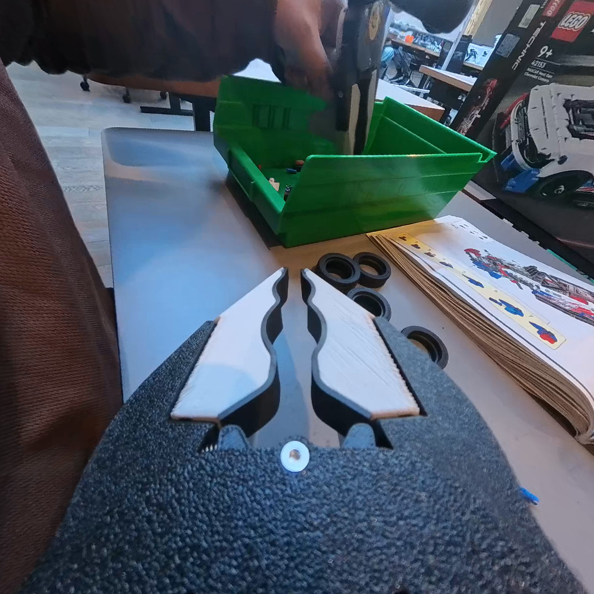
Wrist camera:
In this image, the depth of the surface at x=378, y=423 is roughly 6.2 cm.
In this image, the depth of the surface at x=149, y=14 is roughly 23.2 cm.
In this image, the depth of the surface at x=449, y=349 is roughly 23.1 cm.
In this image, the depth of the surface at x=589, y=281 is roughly 36.3 cm.
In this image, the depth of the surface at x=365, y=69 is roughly 26.2 cm.
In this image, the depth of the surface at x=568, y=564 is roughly 14.5 cm.
